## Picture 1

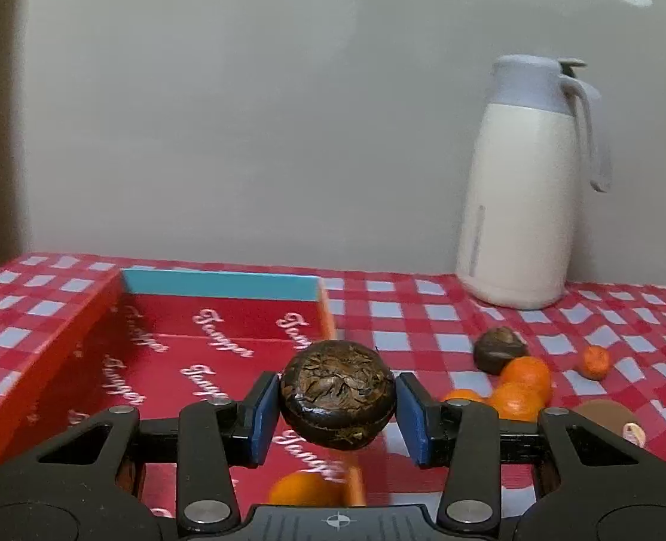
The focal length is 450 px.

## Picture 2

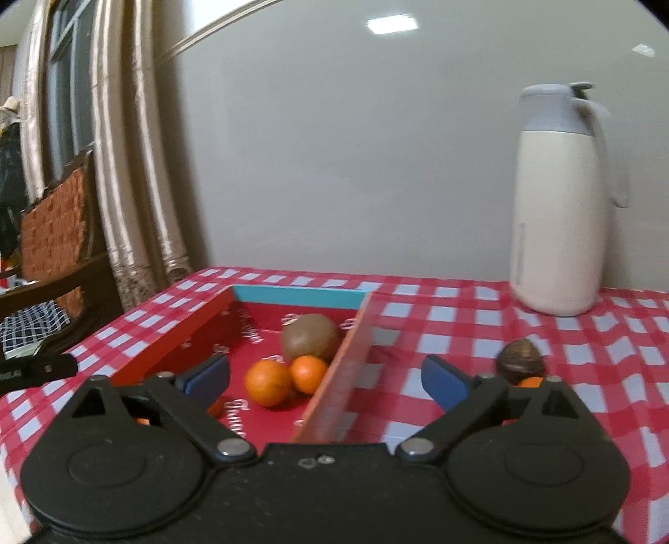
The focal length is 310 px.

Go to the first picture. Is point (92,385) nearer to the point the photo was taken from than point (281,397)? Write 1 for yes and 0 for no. 0
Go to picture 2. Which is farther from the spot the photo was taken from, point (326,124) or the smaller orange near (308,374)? Point (326,124)
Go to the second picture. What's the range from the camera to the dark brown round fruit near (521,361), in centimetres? ~20.7 centimetres
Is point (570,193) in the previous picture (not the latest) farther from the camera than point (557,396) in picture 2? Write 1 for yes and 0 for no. 1
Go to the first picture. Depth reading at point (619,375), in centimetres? ~30.6 centimetres
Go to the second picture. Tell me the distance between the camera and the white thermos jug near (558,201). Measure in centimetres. ~24.1 centimetres
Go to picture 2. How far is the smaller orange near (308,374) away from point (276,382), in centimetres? ~2.6 centimetres
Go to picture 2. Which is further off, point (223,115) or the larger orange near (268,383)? Point (223,115)
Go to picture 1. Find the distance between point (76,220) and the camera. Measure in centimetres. ~54.7 centimetres
